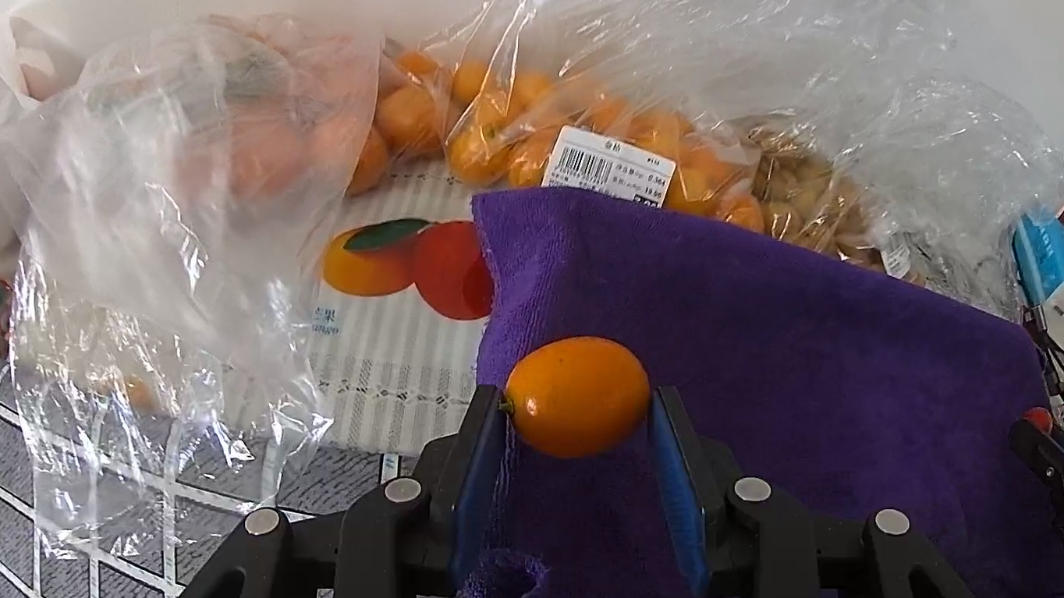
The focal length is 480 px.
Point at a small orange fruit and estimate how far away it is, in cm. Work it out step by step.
Location: (581, 395)
Edge pixels: (512, 414), (648, 378)
Size in the image = sqrt((648 - 512)^2 + (414 - 378)^2) = 141 px
Real size: about 3.4 cm
Depth = focal length * real size / size in the image = 480 * 3.4 / 141 = 11.6 cm
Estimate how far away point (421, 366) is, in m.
0.175
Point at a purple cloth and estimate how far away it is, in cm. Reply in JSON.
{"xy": [854, 388], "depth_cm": 20.2}
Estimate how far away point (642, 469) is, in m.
0.161
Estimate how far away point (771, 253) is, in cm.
19.9
